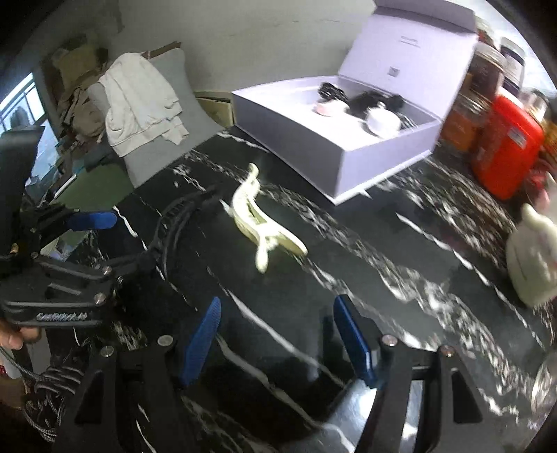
front-most of point 138,141, point 276,137 ... point 276,137
depth to point 244,201 ... 18 cm
depth to point 306,174 ... 21 cm
viewer distance to point 420,154 ... 24 cm
